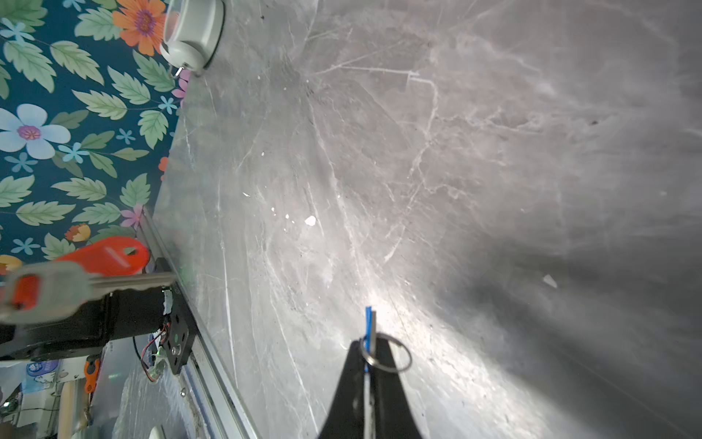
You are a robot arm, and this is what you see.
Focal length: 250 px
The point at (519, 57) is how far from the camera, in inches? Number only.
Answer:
5.4
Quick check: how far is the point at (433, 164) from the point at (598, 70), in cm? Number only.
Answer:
8.7
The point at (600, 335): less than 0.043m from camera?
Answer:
no
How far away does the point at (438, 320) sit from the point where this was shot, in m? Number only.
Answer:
0.146
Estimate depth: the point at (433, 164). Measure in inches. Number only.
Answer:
6.3
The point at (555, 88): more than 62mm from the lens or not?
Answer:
yes
